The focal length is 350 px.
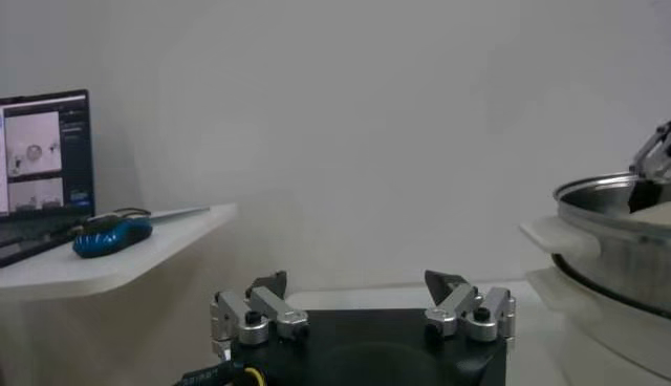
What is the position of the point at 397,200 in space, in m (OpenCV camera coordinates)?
(0.115, 0.009, 0.674)

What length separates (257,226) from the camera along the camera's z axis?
72.4 centimetres

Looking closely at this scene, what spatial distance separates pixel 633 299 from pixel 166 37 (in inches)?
32.32

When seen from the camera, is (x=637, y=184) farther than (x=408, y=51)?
No

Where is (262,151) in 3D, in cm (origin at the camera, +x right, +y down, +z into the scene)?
(-15.4, -9.0, 69.6)

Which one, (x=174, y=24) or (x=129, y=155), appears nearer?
(x=174, y=24)

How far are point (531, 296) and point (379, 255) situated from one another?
27.9 centimetres

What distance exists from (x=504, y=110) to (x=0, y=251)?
0.767 meters

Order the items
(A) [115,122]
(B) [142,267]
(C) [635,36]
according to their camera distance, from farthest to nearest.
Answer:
(A) [115,122] → (C) [635,36] → (B) [142,267]

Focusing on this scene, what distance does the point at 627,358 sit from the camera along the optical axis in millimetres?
293

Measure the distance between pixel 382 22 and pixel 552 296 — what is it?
0.523 m

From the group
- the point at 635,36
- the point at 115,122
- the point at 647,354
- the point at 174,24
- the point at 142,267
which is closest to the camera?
the point at 647,354

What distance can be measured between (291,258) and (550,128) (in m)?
0.553

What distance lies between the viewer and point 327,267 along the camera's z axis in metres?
0.719

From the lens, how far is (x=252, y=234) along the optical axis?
73.0 cm

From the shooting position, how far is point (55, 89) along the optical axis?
73.7 centimetres

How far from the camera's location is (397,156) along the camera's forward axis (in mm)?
660

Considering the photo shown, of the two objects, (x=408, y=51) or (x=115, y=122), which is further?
(x=115, y=122)

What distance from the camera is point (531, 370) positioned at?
0.423 meters

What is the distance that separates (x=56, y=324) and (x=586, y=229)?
43.39 inches

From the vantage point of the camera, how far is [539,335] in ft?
1.603

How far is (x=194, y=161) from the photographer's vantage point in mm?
719

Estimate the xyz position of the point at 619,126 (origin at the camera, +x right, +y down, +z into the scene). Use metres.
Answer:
(0.489, -0.122, 0.594)
